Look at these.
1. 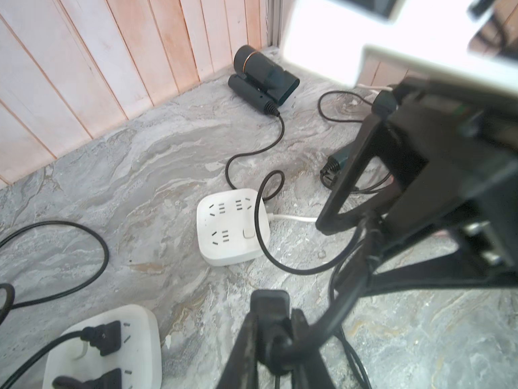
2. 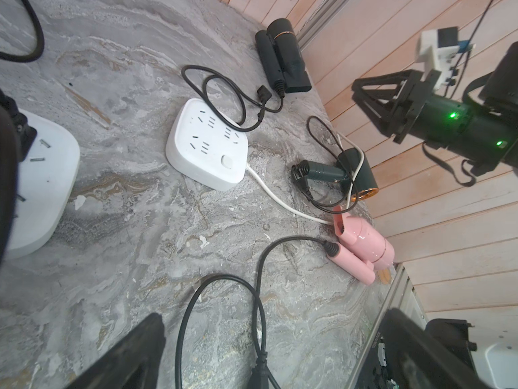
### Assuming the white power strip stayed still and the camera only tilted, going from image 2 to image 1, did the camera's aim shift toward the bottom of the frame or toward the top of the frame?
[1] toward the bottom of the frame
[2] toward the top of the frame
2

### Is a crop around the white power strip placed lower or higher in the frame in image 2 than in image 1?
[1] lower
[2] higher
2

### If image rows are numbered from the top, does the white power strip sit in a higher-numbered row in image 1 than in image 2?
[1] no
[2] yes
2

